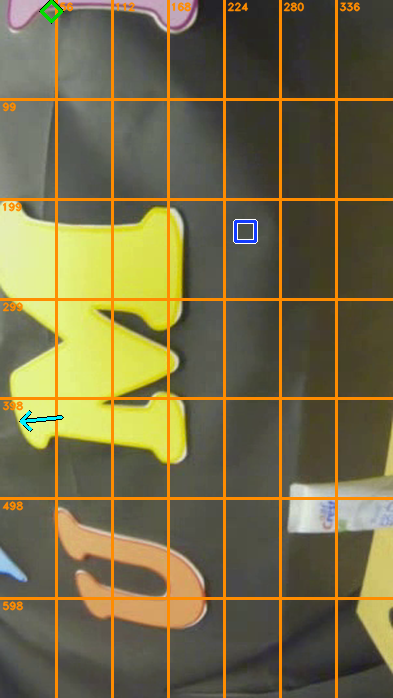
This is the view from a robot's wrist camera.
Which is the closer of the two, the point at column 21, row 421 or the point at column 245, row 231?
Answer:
The point at column 245, row 231.
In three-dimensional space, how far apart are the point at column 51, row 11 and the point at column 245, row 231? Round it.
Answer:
Looks like 16 inches.
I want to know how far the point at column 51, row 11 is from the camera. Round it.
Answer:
I'd say 15 inches.
